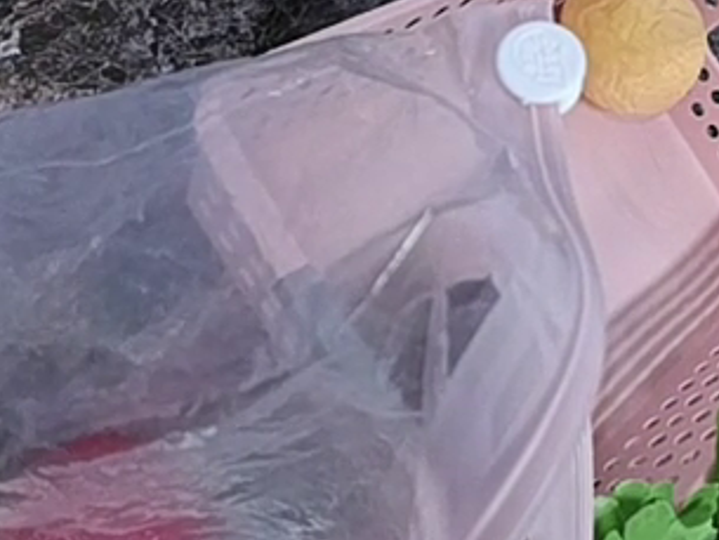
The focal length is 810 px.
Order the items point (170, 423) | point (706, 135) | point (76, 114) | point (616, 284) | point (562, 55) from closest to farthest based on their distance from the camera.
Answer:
point (562, 55)
point (170, 423)
point (76, 114)
point (616, 284)
point (706, 135)

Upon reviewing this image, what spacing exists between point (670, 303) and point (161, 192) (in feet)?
0.833

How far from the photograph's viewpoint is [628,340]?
37.6 centimetres

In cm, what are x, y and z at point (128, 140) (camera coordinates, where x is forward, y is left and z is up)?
(31.1, 9.2, 5.0)

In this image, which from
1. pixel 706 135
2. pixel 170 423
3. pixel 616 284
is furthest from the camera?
pixel 706 135

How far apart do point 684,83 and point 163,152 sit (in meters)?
0.247

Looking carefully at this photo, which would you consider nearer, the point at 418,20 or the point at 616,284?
the point at 418,20

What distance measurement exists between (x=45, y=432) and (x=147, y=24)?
0.580 ft

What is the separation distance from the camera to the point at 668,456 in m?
0.310

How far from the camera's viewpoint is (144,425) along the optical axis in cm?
27.1

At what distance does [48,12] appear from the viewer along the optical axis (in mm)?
316

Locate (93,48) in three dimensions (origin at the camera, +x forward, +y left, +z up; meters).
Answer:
(0.320, 0.113, 0.091)

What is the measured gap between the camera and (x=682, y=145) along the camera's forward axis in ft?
1.389

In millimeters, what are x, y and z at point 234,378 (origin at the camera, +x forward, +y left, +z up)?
(287, 45, -39)

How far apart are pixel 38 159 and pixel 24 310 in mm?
61

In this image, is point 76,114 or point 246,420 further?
point 76,114

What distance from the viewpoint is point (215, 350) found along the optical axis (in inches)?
11.49

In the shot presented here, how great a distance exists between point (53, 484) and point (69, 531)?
0.017 meters

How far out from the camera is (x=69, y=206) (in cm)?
29.7

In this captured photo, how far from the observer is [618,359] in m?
0.371

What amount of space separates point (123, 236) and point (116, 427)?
74 millimetres

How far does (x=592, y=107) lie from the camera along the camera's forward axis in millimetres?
405

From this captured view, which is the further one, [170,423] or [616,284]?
[616,284]
